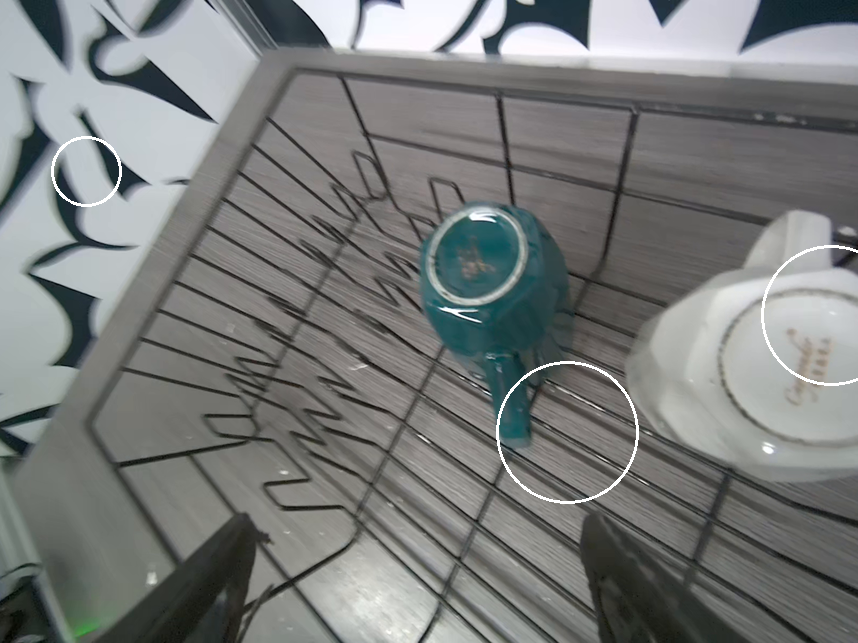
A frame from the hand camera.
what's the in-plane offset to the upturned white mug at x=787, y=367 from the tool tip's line right 11.9cm; up 2.4cm
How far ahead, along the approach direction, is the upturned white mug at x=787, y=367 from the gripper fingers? 3.4cm
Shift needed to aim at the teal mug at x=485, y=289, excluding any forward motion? right 3.1cm; up 2.8cm
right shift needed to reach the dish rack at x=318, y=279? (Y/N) N
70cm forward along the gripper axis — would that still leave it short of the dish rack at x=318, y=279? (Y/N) N
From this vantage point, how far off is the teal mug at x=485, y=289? 16.1cm
